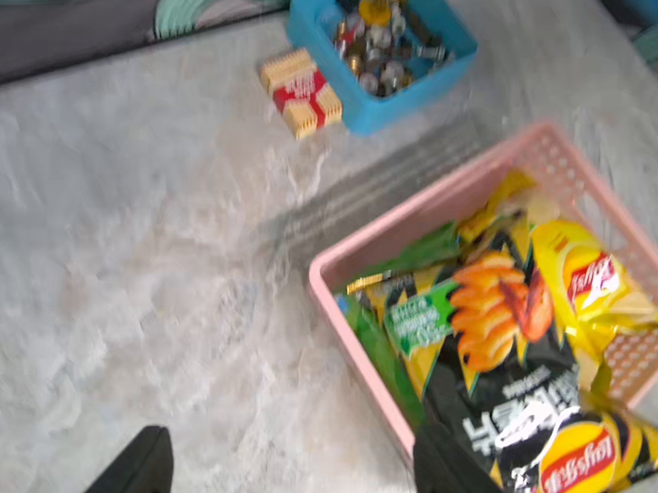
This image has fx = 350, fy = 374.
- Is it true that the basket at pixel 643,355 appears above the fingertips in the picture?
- Yep.
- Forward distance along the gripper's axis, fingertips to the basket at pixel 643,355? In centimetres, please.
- 20.3cm.
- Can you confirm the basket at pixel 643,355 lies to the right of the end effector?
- Yep.
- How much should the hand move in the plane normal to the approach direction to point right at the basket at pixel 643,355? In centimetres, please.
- 35.0cm right, 16.5cm down.
